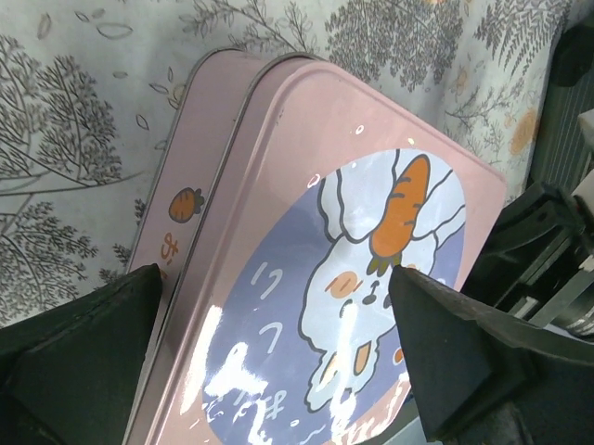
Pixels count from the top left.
Input: need to line the fingers up with the divided tin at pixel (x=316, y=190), which way, left or right? Tell me briefly.
Output: I'm going with right.
Input: Please tell me the depth of the divided tin as seen from the camera. (Unit: cm) No need to be exact. Tell me briefly.
Output: 13 centimeters or so.
